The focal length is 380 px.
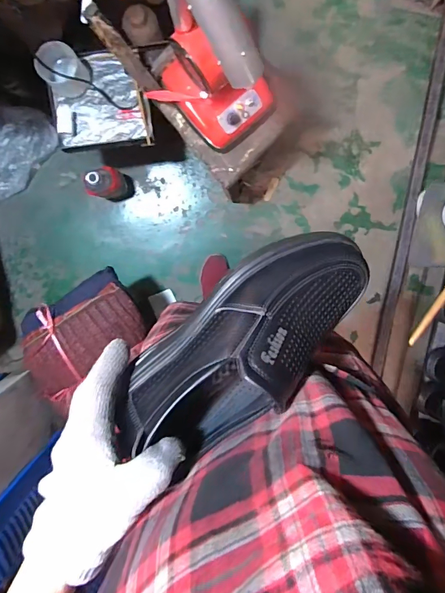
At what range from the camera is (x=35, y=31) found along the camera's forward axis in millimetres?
1083

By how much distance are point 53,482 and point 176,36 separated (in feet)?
2.502

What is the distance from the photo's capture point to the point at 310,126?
1244 millimetres

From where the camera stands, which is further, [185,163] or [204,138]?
[185,163]

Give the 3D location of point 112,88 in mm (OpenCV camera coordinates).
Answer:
(-272, -525, 951)

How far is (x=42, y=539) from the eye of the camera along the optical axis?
0.944ft

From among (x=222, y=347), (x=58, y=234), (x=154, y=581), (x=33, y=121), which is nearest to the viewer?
(x=154, y=581)

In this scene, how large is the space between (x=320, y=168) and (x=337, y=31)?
0.485 metres

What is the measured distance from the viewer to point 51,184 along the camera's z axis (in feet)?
4.251

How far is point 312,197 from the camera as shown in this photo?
1303mm

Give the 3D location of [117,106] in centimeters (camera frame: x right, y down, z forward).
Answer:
(-26.2, -48.7, 96.5)

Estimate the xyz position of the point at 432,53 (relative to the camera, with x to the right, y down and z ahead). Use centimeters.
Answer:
(73.4, -85.3, 122.9)

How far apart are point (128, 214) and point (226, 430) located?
1085 mm

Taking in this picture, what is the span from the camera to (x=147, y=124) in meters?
0.940

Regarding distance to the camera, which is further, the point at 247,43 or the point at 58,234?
the point at 58,234

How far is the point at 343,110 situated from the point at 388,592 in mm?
1382

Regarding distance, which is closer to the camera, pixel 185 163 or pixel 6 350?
pixel 185 163

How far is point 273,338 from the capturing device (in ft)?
0.980

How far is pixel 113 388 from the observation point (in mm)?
311

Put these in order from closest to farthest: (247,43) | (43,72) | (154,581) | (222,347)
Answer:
(154,581), (222,347), (247,43), (43,72)

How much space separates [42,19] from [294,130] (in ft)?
2.655

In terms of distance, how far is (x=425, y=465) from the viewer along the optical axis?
0.849ft

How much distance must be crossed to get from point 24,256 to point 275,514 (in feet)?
4.470
